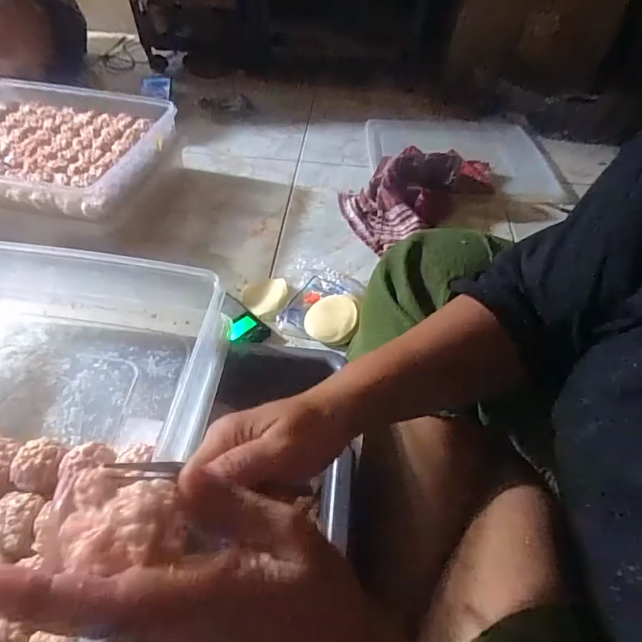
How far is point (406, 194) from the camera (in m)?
0.730
